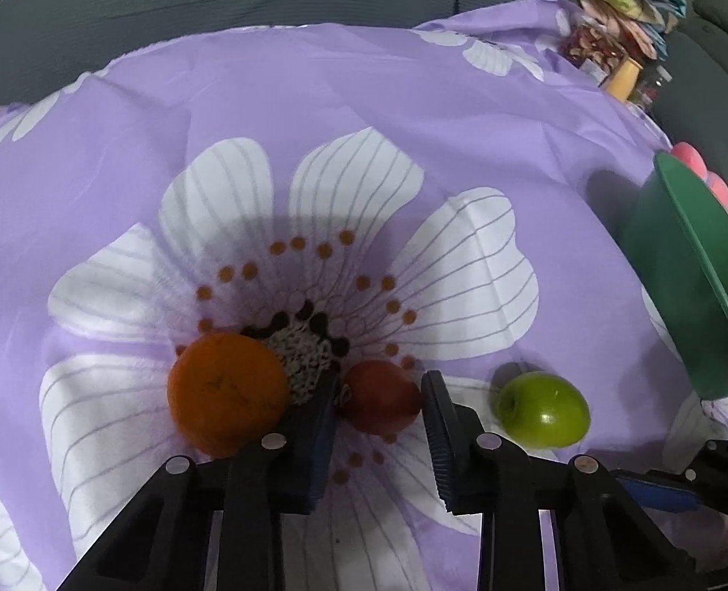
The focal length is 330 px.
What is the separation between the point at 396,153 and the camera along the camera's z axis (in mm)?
154

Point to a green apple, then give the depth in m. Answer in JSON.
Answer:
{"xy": [545, 410], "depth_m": 0.105}

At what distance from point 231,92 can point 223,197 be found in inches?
4.89

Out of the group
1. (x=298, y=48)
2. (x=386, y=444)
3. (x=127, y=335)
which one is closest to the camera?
(x=127, y=335)

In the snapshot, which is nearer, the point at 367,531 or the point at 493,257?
the point at 367,531

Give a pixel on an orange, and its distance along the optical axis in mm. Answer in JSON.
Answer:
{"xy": [227, 394], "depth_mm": 87}

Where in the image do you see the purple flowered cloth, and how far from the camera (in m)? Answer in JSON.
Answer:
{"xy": [331, 105], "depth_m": 0.185}

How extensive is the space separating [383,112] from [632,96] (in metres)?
0.680

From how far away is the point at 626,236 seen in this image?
171 mm

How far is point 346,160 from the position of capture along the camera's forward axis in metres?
0.149

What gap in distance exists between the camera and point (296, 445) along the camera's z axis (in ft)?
0.256

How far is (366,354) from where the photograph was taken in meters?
0.126

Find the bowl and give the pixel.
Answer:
(705, 276)

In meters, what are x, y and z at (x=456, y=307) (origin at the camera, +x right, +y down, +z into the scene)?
(0.038, 0.005, 0.132)

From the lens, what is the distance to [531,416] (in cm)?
10.5

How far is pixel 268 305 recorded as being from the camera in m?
0.113

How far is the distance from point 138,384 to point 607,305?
21.4cm

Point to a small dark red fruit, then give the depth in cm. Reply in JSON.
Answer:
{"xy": [382, 402], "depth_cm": 10.7}

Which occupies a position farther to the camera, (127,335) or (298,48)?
(298,48)

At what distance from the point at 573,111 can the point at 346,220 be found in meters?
0.309

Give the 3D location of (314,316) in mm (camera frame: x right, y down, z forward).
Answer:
(-18, 8, 119)

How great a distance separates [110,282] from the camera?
0.100 metres
